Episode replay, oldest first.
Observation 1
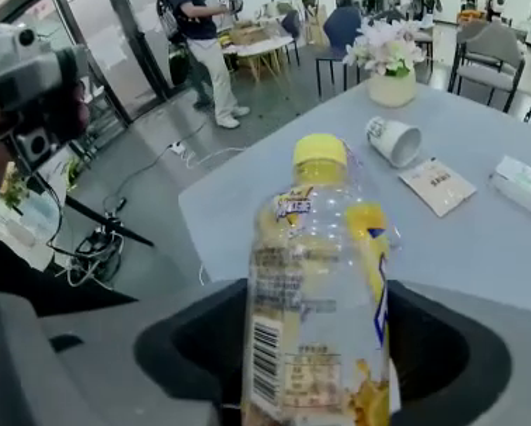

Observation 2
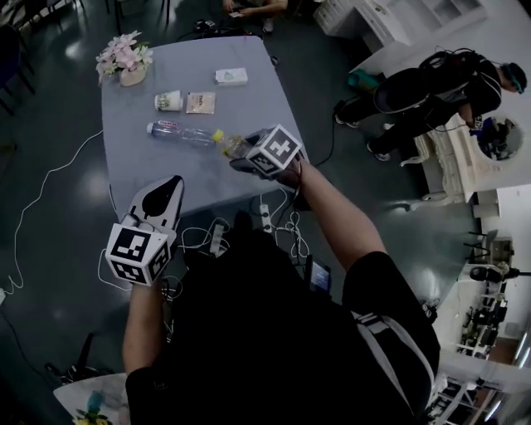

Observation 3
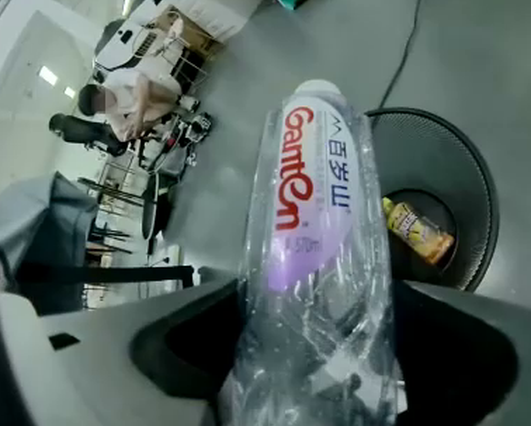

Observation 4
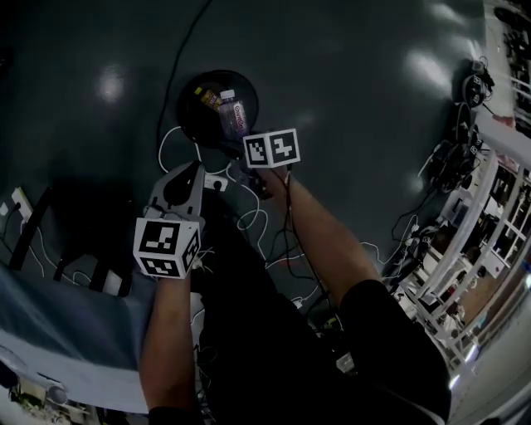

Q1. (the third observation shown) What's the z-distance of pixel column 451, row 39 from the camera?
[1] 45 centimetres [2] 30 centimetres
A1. 2

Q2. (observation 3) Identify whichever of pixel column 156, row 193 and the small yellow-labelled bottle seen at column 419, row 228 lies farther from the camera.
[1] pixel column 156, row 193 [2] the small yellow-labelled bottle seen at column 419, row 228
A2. 1

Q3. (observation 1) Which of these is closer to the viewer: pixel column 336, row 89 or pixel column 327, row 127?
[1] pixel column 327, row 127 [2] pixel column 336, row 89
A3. 1

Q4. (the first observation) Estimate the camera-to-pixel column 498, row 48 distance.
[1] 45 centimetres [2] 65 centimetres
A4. 2

